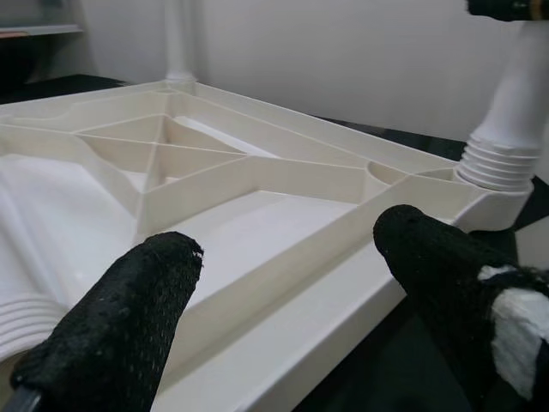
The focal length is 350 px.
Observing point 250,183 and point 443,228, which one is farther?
point 250,183

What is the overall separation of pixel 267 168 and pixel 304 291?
0.133 metres

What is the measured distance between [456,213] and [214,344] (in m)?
0.187

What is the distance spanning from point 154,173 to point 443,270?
0.865ft

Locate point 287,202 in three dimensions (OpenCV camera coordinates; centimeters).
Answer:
(0.8, -0.3, 28.9)

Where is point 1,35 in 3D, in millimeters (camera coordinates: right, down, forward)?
(-445, -274, 560)

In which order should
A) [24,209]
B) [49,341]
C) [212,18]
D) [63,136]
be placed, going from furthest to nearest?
1. [212,18]
2. [63,136]
3. [24,209]
4. [49,341]

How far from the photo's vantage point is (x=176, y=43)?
0.569m

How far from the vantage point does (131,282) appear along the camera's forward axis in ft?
0.224

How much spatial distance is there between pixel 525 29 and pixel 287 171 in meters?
0.188

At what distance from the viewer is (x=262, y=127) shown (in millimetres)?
397

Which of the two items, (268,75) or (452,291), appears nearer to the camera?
(452,291)

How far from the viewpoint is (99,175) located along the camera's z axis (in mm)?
284

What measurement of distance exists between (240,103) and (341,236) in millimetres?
311

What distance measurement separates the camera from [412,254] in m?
0.085

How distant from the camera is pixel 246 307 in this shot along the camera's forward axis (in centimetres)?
17.0

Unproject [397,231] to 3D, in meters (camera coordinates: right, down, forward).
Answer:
(0.031, 0.007, 0.091)

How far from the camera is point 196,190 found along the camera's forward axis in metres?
0.248

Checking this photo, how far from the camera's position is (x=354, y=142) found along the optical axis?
33.8cm

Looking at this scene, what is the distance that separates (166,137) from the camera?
39.1 cm

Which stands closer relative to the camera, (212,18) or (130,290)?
(130,290)

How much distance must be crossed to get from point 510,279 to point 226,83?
578 millimetres

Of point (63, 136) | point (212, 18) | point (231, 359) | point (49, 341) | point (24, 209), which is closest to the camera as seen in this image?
point (49, 341)
